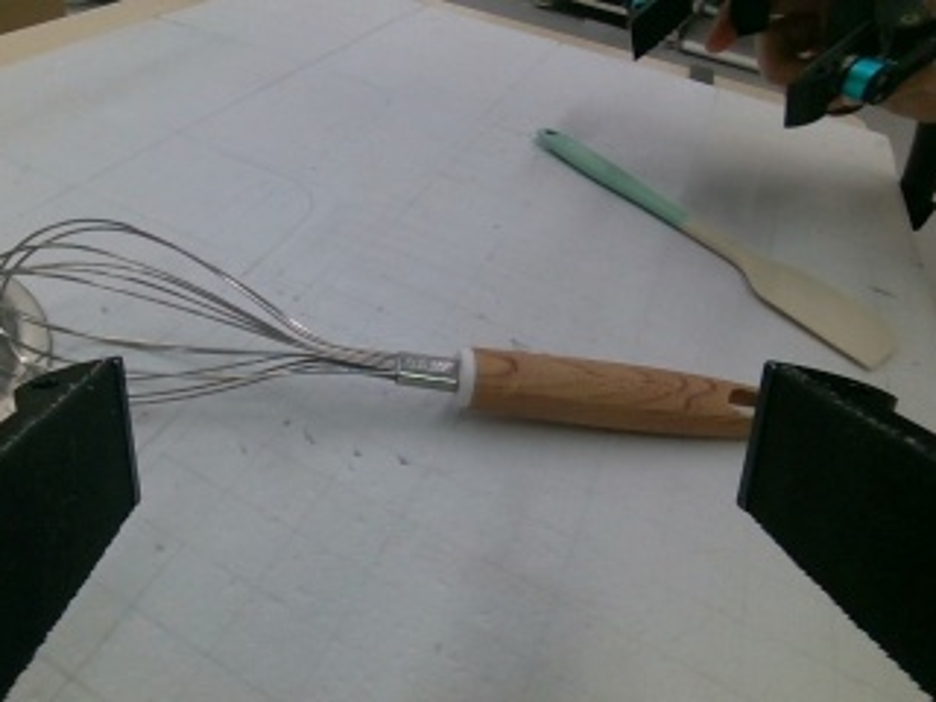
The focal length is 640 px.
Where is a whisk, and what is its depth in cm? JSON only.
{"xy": [109, 267], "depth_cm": 25.3}
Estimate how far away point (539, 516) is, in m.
0.192
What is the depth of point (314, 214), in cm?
29.6
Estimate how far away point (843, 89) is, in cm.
29.3
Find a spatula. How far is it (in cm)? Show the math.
Position in the image: (805, 299)
Edge pixels: (539, 133), (891, 353)
Apparent span = √((891 - 539)² + (353 - 133)²) = 415 px
Real span ≈ 20.5 cm
Depth = focal length · real span / apparent span = 640 · 20.5 / 415 = 31.6 cm
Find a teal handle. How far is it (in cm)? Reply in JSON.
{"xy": [557, 141], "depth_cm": 36.5}
